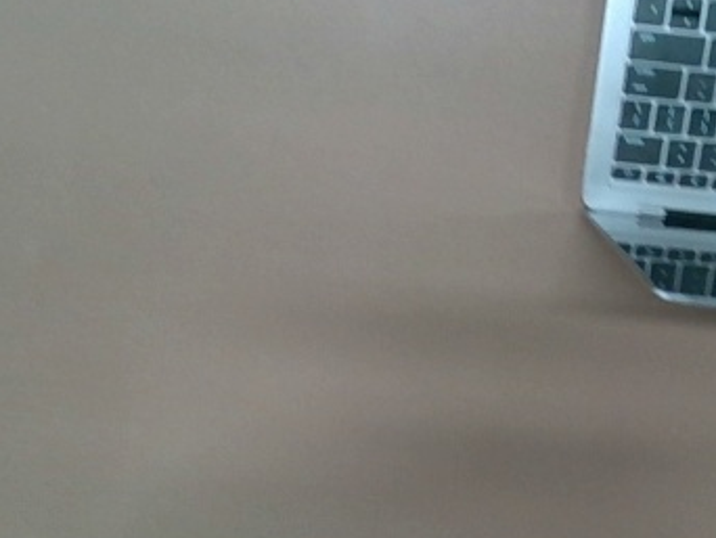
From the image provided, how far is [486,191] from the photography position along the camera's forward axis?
456 millimetres

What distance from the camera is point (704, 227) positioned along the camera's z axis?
0.440 meters

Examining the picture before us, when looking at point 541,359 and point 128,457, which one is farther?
point 128,457

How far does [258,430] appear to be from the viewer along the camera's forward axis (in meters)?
0.506

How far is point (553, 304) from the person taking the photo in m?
0.465

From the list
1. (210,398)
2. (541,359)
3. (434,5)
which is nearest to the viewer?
(434,5)

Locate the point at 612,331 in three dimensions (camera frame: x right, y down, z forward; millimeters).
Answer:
(150, 37, 464)

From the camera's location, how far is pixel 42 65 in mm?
474

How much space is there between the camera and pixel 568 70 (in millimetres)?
436

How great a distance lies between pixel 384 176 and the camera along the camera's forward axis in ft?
1.517

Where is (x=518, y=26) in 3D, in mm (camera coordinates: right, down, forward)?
(87, -131, 435)

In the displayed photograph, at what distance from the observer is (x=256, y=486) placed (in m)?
0.514

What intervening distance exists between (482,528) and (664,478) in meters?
0.118

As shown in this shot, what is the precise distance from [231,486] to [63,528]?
0.372 feet

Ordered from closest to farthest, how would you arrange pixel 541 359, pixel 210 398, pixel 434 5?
1. pixel 434 5
2. pixel 541 359
3. pixel 210 398

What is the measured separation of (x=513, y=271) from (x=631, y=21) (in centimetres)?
15.0

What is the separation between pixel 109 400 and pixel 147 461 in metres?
0.044

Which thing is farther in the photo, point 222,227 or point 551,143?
point 222,227

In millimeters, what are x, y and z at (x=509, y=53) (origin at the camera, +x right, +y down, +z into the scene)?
(83, -117, 438)

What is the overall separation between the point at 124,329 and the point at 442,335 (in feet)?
0.619

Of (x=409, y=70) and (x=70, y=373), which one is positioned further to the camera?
(x=70, y=373)

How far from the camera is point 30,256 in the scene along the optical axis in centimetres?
50.0

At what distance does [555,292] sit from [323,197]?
144 millimetres
